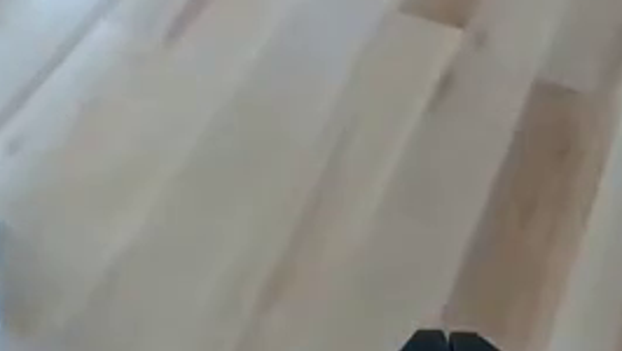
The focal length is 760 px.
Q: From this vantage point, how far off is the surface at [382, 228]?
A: 32.3 cm.
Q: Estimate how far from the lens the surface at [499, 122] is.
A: 35.7 cm.
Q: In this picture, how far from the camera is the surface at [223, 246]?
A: 32.2 cm.
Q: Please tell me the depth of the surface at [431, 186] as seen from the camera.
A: 33.5 cm.
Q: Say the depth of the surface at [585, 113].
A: 35.7 cm.
